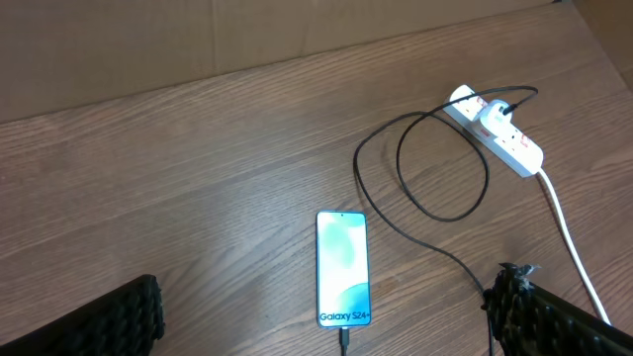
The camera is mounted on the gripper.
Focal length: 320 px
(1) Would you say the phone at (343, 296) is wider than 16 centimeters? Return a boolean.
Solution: False
